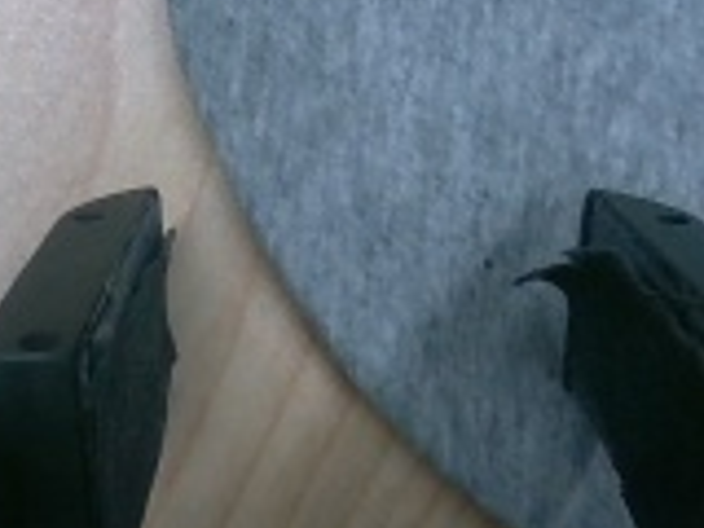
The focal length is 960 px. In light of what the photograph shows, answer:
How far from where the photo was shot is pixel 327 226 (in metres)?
0.11

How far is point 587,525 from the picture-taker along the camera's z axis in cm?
11.2

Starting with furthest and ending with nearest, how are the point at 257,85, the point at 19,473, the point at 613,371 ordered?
1. the point at 257,85
2. the point at 613,371
3. the point at 19,473

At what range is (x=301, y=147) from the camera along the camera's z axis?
0.11 metres

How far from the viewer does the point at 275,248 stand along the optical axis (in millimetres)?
111

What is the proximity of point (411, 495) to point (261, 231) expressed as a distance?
0.04 m

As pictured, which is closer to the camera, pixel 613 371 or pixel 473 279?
pixel 613 371

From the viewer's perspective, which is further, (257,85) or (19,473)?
(257,85)

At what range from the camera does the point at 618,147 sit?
0.12 m

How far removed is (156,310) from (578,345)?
0.04m

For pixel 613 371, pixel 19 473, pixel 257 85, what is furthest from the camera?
pixel 257 85

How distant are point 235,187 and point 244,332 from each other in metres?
0.02

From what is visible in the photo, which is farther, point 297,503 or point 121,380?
point 297,503

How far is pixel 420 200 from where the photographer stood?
0.11m

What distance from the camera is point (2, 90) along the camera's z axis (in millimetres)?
109

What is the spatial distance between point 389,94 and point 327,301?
0.085ft

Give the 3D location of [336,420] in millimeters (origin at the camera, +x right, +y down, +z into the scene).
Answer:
(-2, 18, 111)

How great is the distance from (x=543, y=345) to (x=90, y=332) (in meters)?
0.06

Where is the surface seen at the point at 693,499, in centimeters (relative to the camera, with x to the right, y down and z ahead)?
(2.7, 1.9, 7.8)

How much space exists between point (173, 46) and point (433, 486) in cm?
6.0

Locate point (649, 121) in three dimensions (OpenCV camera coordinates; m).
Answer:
(0.036, -0.017, 0.119)

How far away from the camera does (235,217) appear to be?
111mm

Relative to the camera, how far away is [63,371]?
0.227 ft
